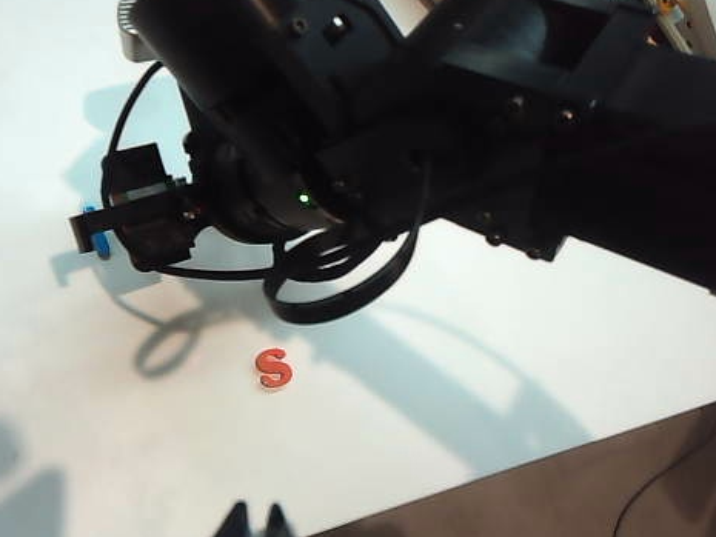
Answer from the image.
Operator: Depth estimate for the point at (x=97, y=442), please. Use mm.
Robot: approximately 380 mm
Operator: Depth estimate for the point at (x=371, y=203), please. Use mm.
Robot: approximately 221 mm
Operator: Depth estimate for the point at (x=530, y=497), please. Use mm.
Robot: approximately 1332 mm
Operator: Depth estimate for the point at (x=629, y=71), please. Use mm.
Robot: approximately 181 mm
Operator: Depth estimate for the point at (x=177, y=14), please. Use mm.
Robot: approximately 217 mm
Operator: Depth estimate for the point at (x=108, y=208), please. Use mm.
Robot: approximately 312 mm
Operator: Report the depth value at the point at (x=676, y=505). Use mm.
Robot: approximately 1449 mm
